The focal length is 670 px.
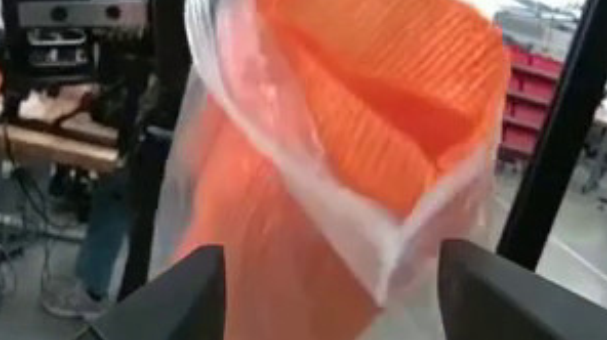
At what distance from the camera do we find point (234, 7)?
12.8 centimetres

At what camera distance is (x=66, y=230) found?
3.257 metres

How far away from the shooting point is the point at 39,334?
259.2 centimetres

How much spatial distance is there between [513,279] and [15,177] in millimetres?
2471

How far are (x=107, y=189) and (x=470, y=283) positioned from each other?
2.857 meters

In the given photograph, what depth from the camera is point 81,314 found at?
9.208 feet

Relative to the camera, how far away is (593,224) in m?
4.997

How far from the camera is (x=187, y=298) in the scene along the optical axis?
80 mm

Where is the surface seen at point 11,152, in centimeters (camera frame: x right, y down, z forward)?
(-93.6, -5.6, 208.6)

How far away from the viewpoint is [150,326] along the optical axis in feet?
0.238

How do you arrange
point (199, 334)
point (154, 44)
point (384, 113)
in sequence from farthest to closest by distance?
point (154, 44)
point (384, 113)
point (199, 334)

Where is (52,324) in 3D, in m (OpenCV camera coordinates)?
(-1.026, 0.632, 2.677)

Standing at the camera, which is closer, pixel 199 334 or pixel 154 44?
pixel 199 334

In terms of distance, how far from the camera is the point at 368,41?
4.93 inches

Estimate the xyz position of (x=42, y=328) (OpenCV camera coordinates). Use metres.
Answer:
(-1.048, 0.637, 2.626)

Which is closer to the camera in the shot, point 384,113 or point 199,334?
point 199,334

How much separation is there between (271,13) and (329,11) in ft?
0.036

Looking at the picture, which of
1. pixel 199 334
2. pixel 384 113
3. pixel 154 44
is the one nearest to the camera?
pixel 199 334

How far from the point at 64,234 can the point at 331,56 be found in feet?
11.053

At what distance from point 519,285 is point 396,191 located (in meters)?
0.036

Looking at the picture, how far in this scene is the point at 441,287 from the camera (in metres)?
0.102

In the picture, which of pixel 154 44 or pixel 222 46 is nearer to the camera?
pixel 222 46

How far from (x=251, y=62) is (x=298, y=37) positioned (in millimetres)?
10
